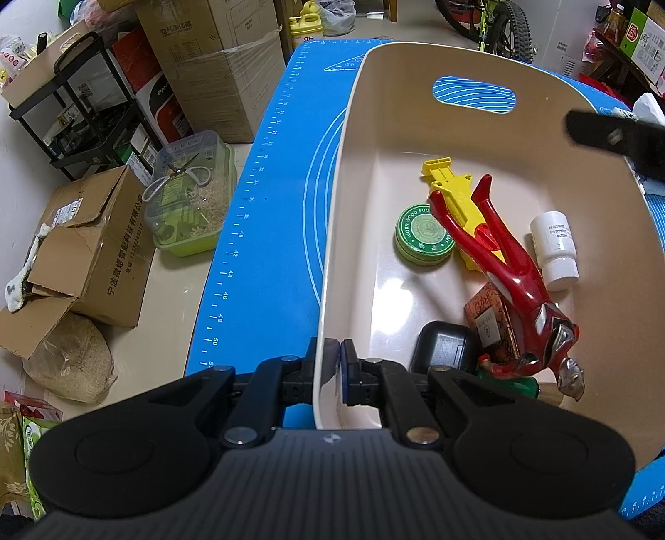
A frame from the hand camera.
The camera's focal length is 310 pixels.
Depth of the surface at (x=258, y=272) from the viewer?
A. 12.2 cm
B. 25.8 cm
B

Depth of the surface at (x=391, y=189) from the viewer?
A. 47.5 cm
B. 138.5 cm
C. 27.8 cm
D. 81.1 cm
C

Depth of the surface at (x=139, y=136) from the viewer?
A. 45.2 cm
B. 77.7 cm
B

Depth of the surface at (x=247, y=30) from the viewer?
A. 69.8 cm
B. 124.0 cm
A

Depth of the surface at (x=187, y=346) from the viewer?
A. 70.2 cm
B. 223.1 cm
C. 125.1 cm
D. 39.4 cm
A

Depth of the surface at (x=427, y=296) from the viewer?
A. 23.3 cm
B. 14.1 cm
A

